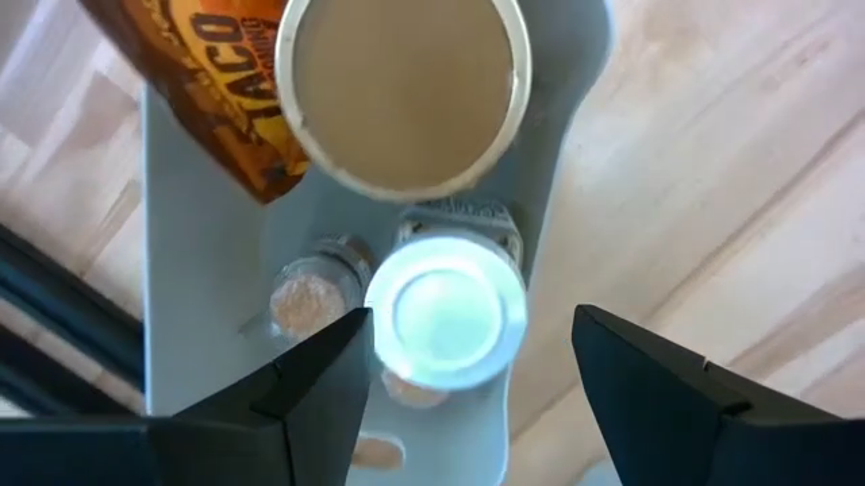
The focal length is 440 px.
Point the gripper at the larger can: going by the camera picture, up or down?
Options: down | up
up
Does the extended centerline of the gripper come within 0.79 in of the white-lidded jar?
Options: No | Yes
Yes
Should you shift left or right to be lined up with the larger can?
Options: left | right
left
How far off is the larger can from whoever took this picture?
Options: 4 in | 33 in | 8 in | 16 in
4 in
